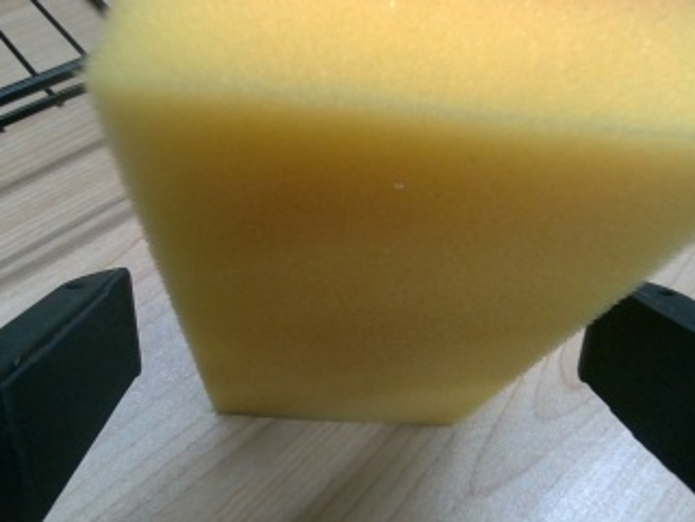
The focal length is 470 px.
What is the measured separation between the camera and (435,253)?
6.1 centimetres

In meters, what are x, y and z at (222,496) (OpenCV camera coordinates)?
(-0.033, 0.061, 0.120)

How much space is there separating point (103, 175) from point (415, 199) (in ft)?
0.50

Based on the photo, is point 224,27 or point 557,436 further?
point 557,436

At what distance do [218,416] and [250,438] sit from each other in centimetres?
1.1

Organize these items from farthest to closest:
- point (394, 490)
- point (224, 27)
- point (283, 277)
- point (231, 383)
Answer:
point (394, 490) → point (231, 383) → point (283, 277) → point (224, 27)

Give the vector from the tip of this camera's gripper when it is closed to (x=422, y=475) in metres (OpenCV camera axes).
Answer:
(0.020, 0.051, 0.017)

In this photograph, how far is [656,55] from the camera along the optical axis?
52 mm

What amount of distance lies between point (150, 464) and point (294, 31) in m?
0.12

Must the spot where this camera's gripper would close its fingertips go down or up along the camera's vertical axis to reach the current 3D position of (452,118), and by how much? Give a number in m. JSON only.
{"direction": "up", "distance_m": 0.021}

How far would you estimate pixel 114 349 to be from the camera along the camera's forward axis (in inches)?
3.21

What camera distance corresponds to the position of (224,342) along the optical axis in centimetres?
8.6

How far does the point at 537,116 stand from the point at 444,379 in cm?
6.8

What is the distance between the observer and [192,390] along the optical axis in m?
0.13

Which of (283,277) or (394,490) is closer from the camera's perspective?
(283,277)

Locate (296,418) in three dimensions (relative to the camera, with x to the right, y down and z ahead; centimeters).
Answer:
(-1.5, 4.5, 13.3)

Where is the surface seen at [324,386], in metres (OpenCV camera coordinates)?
(-0.005, 0.028, 0.107)

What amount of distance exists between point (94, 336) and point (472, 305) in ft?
0.20

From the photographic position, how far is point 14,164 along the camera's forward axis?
0.16 m

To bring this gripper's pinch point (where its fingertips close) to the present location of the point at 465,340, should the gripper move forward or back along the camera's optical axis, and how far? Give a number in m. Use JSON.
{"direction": "back", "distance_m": 0.030}

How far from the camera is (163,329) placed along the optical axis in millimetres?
140

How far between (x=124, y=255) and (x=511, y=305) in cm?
12.6

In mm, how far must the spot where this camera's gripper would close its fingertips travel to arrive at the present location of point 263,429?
49

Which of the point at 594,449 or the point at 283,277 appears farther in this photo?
the point at 594,449

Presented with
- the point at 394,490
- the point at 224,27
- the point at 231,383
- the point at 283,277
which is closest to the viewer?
the point at 224,27

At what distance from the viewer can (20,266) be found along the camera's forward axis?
14.4cm

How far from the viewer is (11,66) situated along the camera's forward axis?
7.46 inches
